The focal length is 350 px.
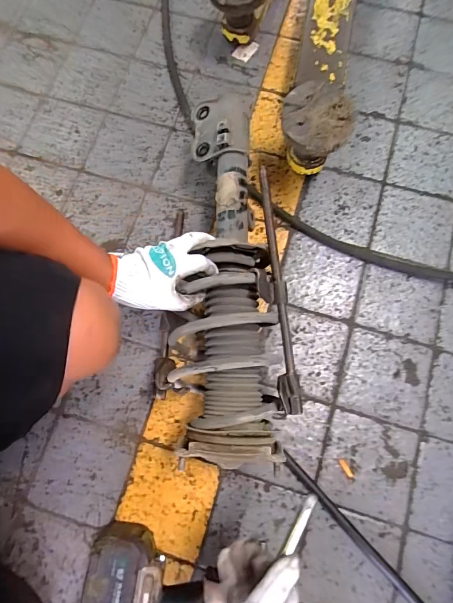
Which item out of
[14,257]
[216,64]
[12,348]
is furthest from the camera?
[216,64]

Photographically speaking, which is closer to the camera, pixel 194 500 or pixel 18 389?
pixel 18 389

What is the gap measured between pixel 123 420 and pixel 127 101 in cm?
68.9

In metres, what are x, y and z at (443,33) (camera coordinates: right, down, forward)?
(0.489, -0.604, 0.794)

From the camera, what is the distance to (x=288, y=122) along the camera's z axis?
0.600 metres

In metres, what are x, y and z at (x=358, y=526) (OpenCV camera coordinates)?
(0.215, 0.366, 0.573)

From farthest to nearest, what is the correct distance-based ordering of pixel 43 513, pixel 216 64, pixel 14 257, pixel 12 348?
pixel 216 64
pixel 43 513
pixel 14 257
pixel 12 348

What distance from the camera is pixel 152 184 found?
28.91 inches

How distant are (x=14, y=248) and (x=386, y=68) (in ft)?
2.748

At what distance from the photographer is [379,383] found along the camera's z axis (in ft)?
2.055

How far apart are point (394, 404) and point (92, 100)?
2.930 feet

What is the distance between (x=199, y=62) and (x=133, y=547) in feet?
3.086

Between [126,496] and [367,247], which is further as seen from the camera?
[367,247]

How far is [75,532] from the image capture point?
1.886 ft

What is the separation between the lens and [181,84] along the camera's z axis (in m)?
0.805

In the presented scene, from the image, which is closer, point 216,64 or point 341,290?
point 341,290

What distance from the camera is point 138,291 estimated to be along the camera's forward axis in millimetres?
495

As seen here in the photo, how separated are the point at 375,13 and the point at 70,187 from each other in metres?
0.804

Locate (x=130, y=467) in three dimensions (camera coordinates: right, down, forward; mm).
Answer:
(-164, 282, 600)

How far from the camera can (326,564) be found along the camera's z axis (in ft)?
1.847

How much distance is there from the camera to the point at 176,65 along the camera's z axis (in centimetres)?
80.2

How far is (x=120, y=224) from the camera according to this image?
0.715 meters

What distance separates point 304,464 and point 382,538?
6.49 inches
